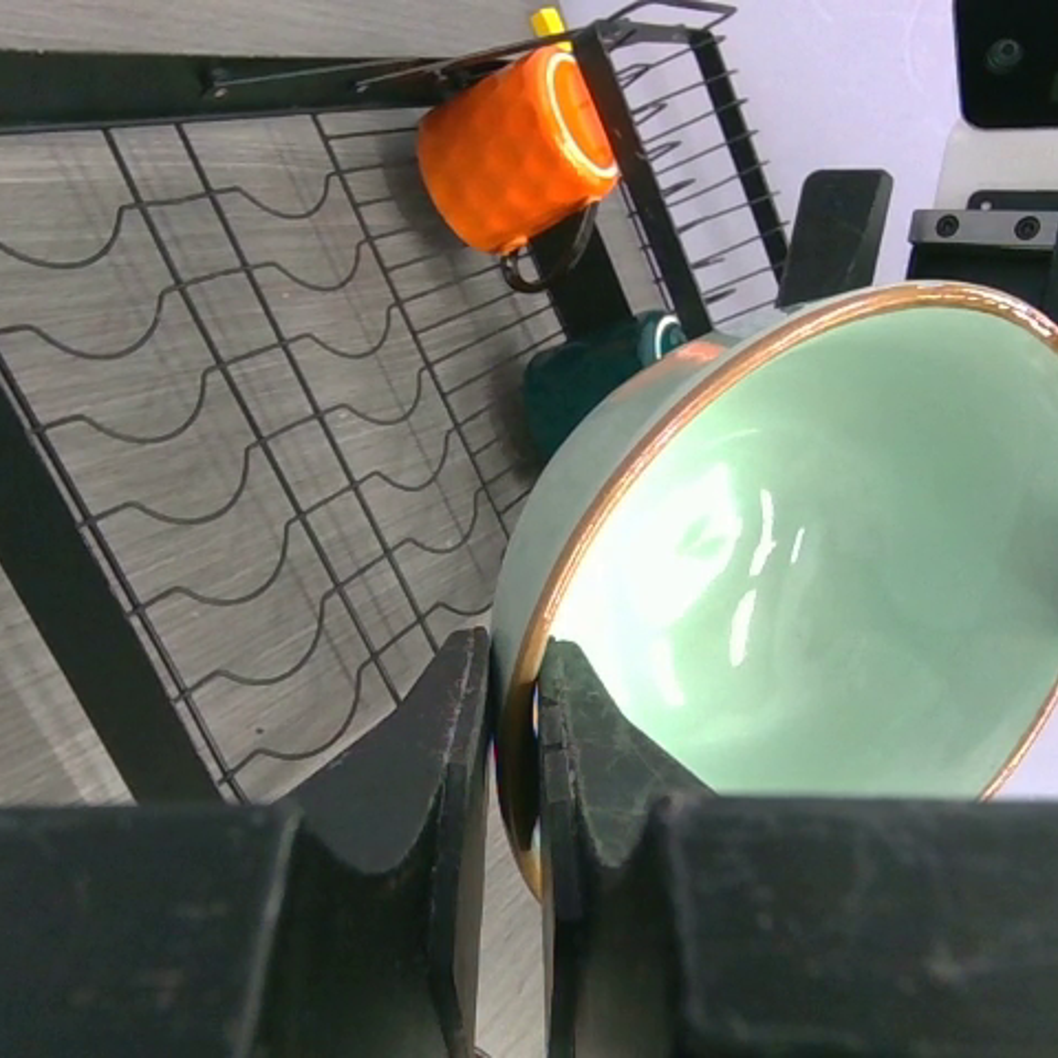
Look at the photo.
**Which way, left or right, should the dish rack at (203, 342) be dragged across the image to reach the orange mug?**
Right

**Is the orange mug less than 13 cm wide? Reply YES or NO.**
YES

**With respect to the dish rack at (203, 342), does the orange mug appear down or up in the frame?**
Up

